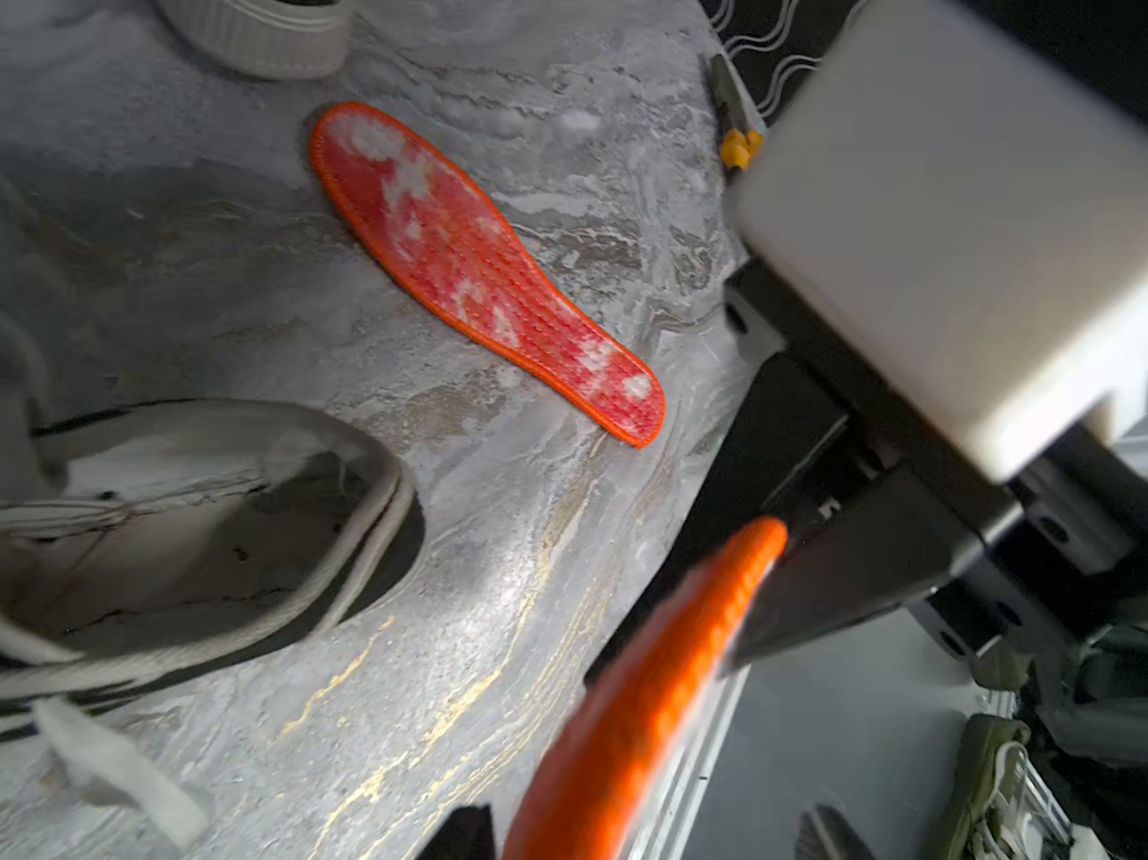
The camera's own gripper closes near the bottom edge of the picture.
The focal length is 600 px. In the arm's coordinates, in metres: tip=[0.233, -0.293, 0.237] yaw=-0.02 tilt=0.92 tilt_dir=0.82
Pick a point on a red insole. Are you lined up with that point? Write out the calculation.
Red insole: pixel (412, 206)
Where the gripper would land if lowered straight down: (313, 699)
Gap right in the image: about 0.024 m
Gap up in the image: about 0.228 m
Image right, in the arm's axes = (cos(yaw), sin(yaw)) = (cos(-0.02), sin(-0.02)) = (1.000, -0.020)
Image up, in the arm's axes = (-sin(yaw), cos(yaw)) = (0.020, 1.000)
Move = gap right * image right + gap up * image up = 0.024 * (1.000, -0.020) + 0.228 * (0.020, 1.000) = (0.029, 0.228) m
New position = tip + move = (0.233, -0.293) + (0.029, 0.228) = (0.262, -0.065) m
Length of the move = sqrt(0.029^2 + 0.228^2) = 0.230 m
Lined up (within 0.02 m)? 0.230 >= 0.02, so no
